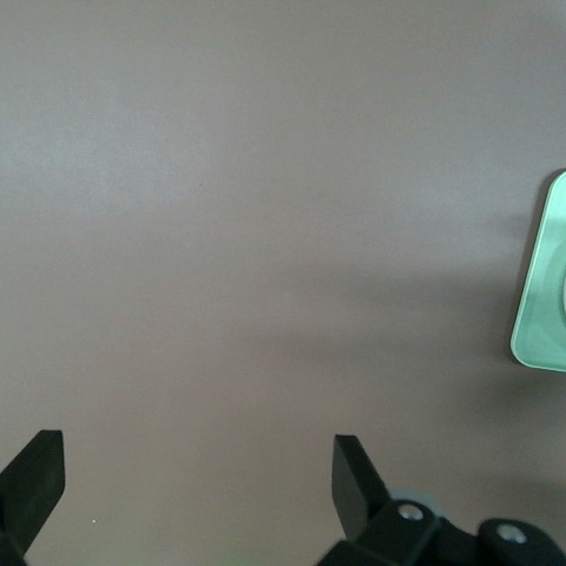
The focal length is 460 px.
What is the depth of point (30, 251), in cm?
60.4
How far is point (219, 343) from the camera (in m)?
0.620
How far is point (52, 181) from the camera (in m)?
0.589
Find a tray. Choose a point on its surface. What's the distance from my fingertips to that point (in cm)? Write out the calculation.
Where the fingertips would meet: pixel (199, 460), depth ≈ 16.4 cm
Tray: pixel (554, 270), depth ≈ 59.4 cm
Forward = object depth - fingertip depth = 59.4 - 16.4 = 43.0 cm
Right of the fingertips ≈ 44.0 cm
Down from the fingertips ≈ -8.5 cm
Straight-line distance = √(forward² + right² + down²) = √(43.0² + 44.0² + (-8.5)²) = 62.1 cm
